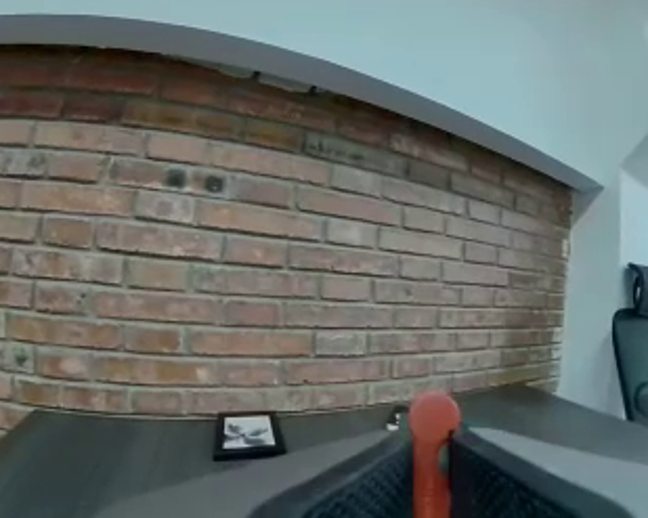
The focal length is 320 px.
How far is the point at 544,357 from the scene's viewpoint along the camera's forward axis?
2.648 ft

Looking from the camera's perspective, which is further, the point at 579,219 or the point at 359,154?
the point at 579,219

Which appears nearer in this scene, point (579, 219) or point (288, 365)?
point (288, 365)

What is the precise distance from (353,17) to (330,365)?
0.692 m

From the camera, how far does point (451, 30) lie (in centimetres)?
58.1

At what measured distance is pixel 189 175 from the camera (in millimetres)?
592

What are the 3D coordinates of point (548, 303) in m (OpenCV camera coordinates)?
(0.693, 0.140, 0.813)

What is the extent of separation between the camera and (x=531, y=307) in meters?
0.793

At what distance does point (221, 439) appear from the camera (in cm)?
49.3

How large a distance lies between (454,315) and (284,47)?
0.678m

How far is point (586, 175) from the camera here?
2.283ft

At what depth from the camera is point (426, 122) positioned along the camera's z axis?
656 millimetres

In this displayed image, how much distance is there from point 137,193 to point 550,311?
3.653ft

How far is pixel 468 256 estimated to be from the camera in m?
0.739

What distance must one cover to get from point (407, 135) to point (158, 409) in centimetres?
77.6

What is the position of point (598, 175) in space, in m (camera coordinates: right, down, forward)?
(0.814, -0.275, 0.706)
